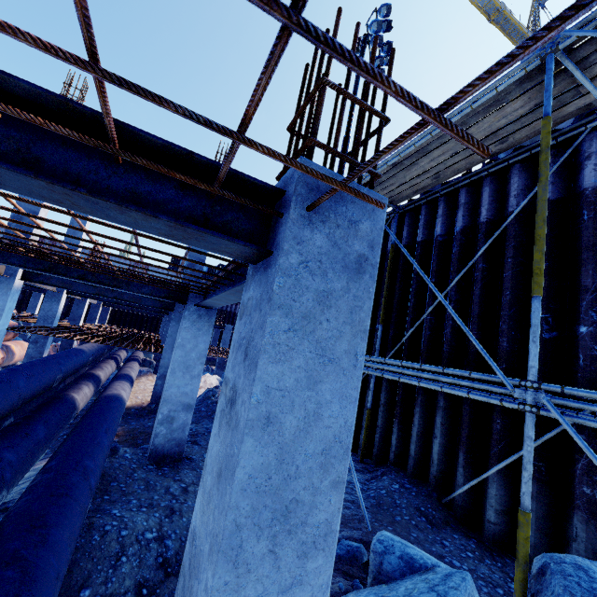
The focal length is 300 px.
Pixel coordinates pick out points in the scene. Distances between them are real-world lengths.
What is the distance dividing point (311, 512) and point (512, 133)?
19.8 ft

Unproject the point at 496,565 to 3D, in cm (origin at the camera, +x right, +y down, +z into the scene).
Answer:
(250, 337, 376)

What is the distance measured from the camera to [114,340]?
11680 millimetres

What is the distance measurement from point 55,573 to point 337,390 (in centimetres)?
268

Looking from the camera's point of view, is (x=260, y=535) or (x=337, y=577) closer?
(x=260, y=535)

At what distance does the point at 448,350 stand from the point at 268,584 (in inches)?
201

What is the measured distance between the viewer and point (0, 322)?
8.53 m

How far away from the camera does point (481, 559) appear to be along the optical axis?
3822 mm

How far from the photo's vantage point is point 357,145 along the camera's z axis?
1838 millimetres

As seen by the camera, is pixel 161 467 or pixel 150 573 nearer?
pixel 150 573

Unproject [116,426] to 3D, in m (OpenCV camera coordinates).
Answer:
(-3.41, 2.40, 5.57)

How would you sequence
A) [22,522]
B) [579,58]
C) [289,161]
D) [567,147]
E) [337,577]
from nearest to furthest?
[289,161] < [22,522] < [337,577] < [579,58] < [567,147]

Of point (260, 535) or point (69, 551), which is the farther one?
point (69, 551)

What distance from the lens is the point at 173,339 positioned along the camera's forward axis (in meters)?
10.4

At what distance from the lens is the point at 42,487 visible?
303cm

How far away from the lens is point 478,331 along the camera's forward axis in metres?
5.13

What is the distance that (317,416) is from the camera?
1.51 meters

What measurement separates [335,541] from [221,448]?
0.74 metres

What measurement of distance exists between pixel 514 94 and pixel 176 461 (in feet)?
26.8

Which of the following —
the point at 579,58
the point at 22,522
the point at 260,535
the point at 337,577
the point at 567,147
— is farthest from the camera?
the point at 567,147

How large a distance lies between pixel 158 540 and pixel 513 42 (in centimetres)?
6811

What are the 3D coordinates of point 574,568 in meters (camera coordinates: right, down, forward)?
(2.27, 2.22, 2.46)

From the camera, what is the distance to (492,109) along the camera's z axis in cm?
449
